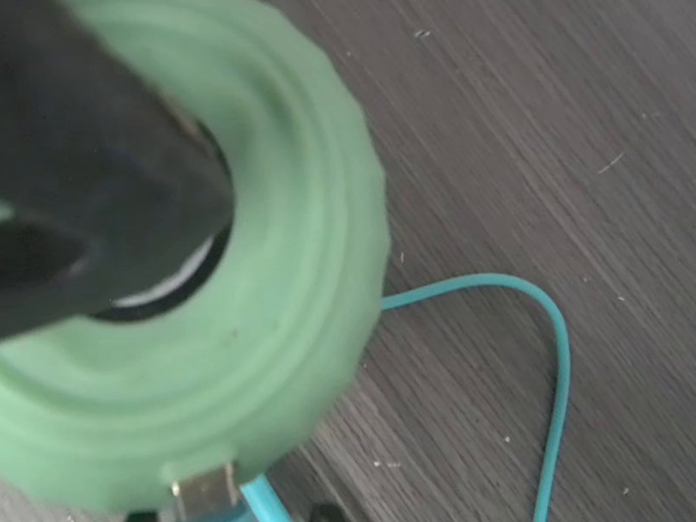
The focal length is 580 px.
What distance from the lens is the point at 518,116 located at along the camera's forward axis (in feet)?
0.706

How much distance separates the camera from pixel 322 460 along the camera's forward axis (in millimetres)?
192

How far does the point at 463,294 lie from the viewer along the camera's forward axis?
0.207 metres

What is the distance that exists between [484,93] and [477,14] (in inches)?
1.10

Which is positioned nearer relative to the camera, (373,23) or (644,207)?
(373,23)

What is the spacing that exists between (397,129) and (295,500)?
11.9 cm

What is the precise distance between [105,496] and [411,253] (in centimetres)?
14.2

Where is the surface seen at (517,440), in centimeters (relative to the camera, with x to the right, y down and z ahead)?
(5.4, 5.4, 20.9)

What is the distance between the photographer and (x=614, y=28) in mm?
227

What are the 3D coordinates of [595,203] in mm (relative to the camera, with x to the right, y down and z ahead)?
(86, -21, 221)

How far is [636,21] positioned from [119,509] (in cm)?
23.6

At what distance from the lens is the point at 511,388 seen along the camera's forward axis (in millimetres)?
209

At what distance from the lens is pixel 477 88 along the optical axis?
212 mm

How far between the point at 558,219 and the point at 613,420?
0.215 feet

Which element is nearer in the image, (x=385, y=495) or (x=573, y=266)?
(x=385, y=495)

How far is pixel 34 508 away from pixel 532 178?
192mm

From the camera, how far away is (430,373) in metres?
0.202

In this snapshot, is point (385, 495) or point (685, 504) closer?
point (385, 495)

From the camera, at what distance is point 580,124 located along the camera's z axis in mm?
221

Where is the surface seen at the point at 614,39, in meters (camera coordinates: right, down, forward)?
(0.097, -0.079, 0.226)

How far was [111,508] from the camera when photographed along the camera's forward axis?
0.244ft
